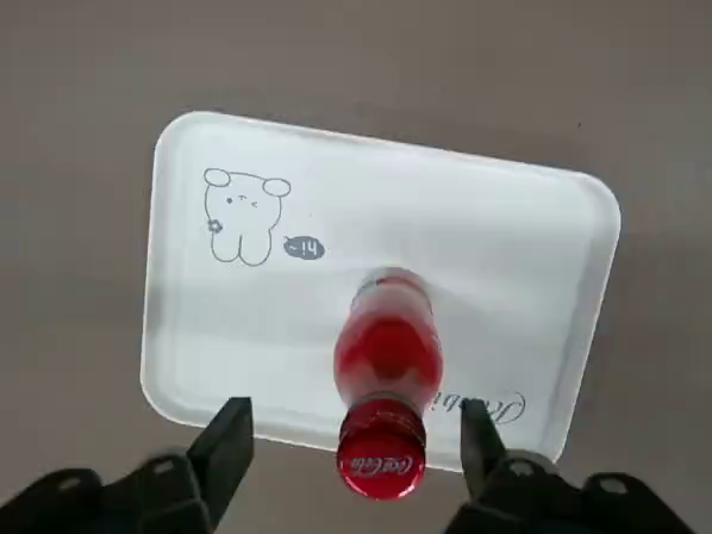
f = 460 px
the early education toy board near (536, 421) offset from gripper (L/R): Not found
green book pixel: Not in view
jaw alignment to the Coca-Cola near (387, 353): Right: 0.9 centimetres, up: 1.0 centimetres
